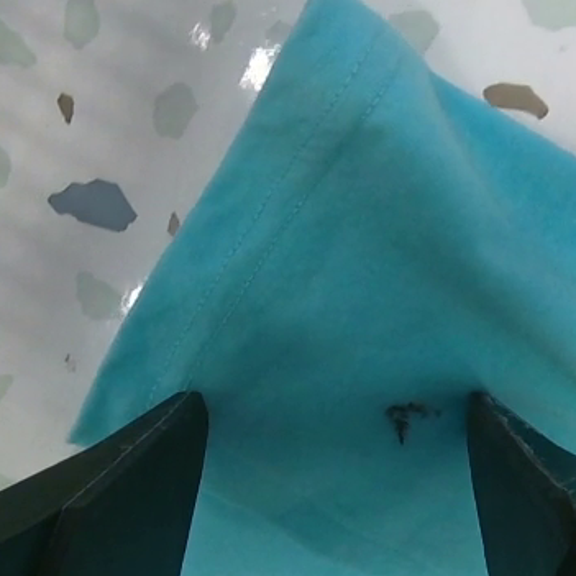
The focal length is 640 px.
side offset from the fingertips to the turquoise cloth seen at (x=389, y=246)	right 0.013m
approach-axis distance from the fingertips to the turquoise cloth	0.023m
